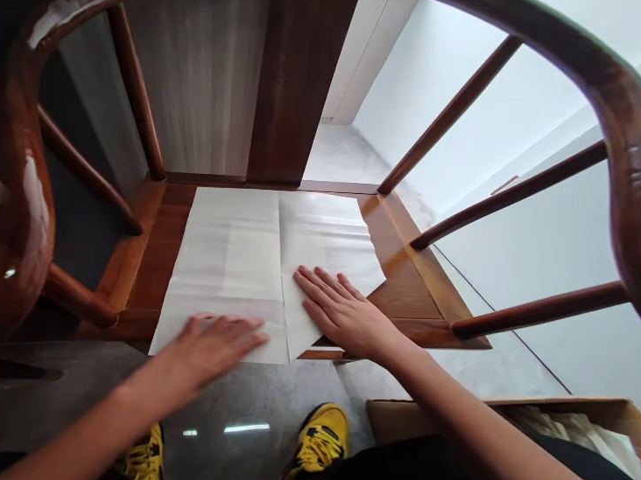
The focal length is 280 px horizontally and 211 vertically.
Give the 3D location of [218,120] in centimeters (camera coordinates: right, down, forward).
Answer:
(-20.6, -33.3, 55.2)

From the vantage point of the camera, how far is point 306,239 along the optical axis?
52.3 cm

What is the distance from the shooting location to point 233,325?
1.044ft

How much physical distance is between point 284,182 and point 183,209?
238 mm

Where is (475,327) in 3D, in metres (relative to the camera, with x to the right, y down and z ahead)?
(0.198, 0.157, 0.450)

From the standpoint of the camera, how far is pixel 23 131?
159mm

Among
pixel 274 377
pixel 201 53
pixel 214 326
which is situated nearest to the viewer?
pixel 214 326

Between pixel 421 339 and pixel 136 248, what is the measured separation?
1.546ft

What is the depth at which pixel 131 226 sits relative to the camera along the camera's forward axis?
38.9 cm

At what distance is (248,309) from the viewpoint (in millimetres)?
381

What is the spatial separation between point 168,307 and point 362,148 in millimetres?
1960

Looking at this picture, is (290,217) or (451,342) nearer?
(451,342)

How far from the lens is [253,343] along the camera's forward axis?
31.1cm

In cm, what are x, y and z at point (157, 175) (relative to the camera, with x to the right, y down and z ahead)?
(-33.7, -18.5, 52.3)

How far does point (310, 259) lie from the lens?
0.490 meters

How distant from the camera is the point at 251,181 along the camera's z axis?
597mm

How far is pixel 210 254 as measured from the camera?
16.96 inches

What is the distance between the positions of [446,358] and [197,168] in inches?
43.49

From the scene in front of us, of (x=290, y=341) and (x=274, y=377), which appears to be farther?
(x=274, y=377)

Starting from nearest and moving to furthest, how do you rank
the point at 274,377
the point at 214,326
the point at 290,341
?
the point at 214,326, the point at 290,341, the point at 274,377

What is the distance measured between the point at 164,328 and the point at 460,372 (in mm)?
1001

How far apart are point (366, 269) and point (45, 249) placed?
0.452 m

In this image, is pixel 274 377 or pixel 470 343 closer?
pixel 470 343
